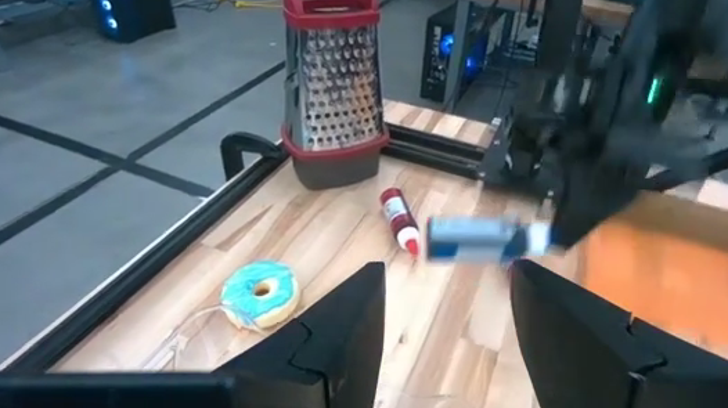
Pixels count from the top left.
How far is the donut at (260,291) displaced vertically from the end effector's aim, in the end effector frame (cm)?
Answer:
down by 21.2
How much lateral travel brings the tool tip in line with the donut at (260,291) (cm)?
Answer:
left by 18.2
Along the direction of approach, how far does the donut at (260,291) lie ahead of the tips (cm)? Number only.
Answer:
33.9
